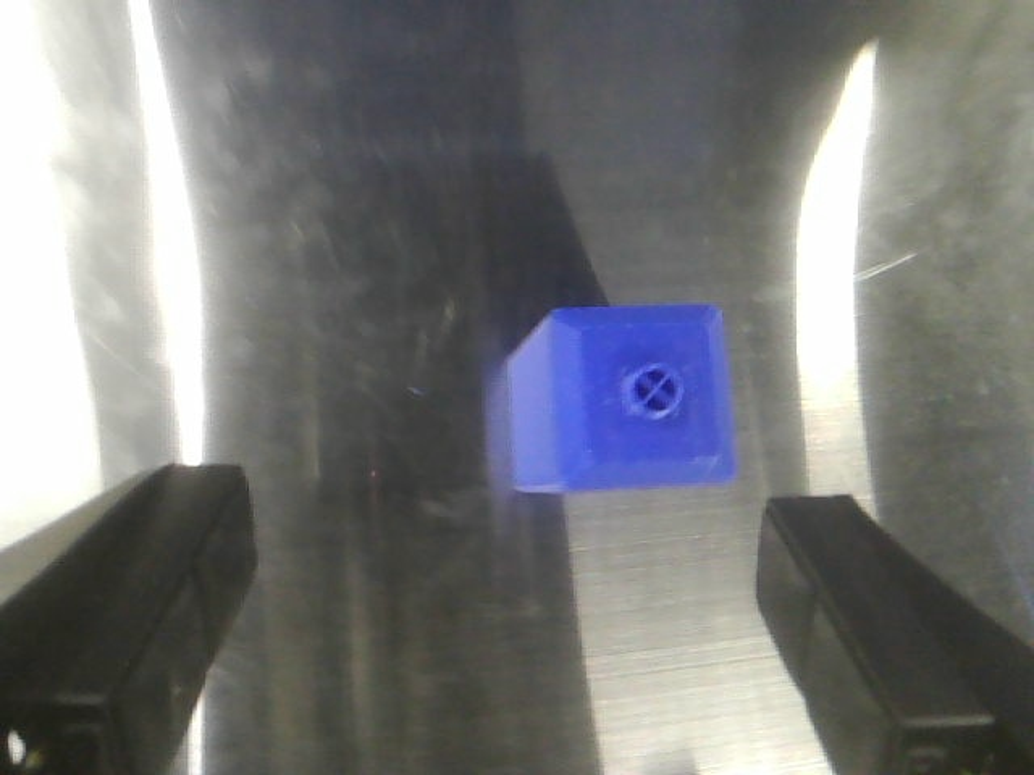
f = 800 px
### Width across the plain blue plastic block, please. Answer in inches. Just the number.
1.8

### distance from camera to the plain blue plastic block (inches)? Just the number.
7.6

